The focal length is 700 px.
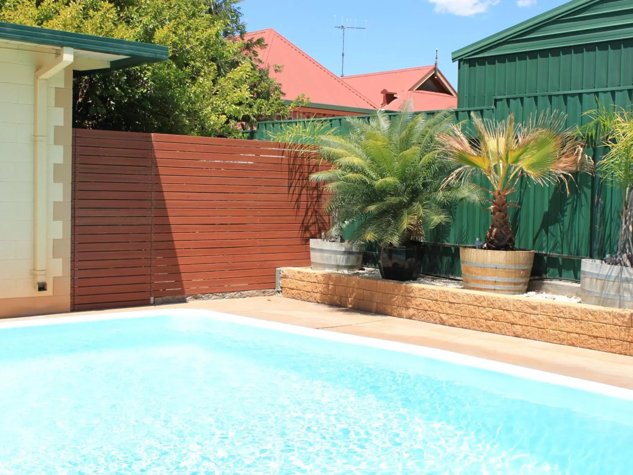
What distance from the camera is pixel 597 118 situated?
880 centimetres

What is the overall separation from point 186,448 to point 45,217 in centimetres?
525

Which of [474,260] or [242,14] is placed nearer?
[474,260]

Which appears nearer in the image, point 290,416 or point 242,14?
point 290,416

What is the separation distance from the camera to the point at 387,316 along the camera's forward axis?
10274 millimetres

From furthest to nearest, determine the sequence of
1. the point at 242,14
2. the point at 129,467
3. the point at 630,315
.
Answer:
the point at 242,14 > the point at 630,315 > the point at 129,467

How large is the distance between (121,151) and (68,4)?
15.5ft

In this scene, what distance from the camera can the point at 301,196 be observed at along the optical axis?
39.9 ft

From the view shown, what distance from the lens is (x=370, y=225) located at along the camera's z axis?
10.3m

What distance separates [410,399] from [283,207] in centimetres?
597

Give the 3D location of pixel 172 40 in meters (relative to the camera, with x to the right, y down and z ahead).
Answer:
(-2.83, -3.88, 13.91)

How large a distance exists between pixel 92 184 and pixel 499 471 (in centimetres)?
710

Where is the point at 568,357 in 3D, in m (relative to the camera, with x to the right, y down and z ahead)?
(2.72, 1.30, 7.57)

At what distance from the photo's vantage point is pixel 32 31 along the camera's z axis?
8517 mm

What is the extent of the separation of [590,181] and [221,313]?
17.2 ft

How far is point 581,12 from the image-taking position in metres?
13.6

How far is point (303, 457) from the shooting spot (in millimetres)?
5248

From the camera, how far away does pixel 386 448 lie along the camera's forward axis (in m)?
5.41

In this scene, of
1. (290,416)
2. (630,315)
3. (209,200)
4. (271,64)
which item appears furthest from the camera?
(271,64)

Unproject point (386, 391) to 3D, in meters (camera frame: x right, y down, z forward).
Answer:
(0.67, 1.48, 6.78)

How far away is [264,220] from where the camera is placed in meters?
11.8

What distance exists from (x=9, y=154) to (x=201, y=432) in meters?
5.32
